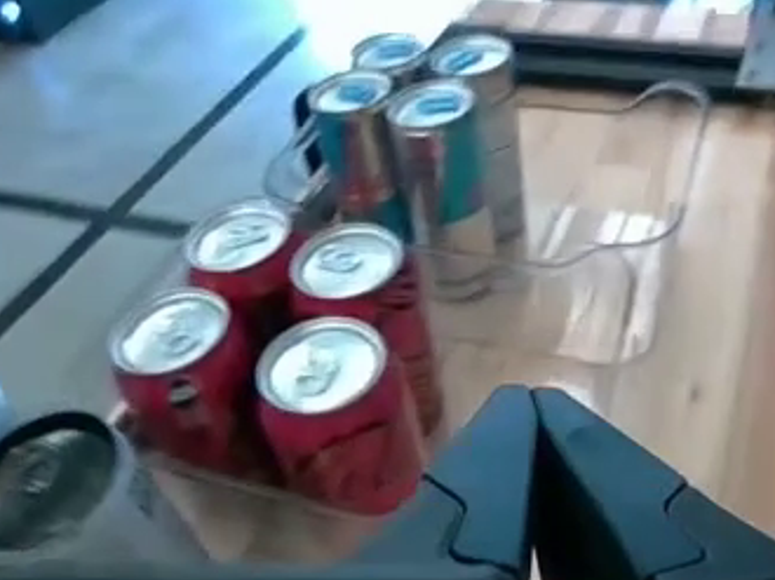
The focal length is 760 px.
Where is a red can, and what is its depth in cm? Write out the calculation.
Location: (243, 243)
Opposite edges: (224, 294), (289, 223)
Span in pixels = sqrt((289 - 224)^2 + (294 - 223)^2) = 96 px
Physical span ≈ 5.1 cm
Depth = focal length * physical span / span in pixels = 760 * 5.1 / 96 = 40.4 cm
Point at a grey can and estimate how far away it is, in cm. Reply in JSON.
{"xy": [64, 501], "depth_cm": 25.0}
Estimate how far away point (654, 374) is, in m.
0.46
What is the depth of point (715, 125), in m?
0.64
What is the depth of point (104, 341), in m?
1.73
